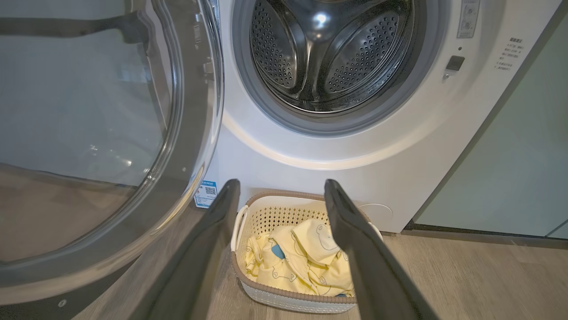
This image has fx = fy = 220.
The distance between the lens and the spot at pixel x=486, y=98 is 34.5 cm.
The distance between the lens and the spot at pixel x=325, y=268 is 43.9 cm.
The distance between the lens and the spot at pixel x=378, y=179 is 48.0 cm.
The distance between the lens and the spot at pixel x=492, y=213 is 51.7 cm.
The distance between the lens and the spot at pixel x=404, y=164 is 44.6 cm.
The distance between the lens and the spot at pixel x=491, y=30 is 29.0 cm.
